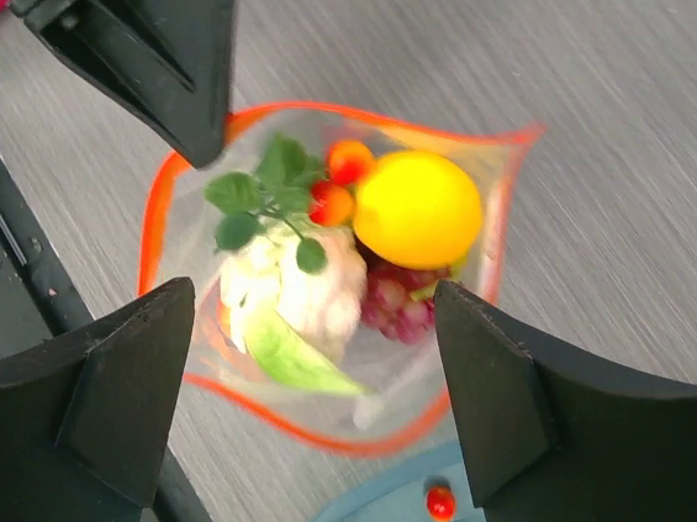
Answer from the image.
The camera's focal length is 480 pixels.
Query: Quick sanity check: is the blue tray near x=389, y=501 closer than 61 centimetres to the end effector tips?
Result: yes
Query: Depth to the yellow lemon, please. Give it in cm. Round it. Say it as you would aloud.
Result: twenty-six centimetres
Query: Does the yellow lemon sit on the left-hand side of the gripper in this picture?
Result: no
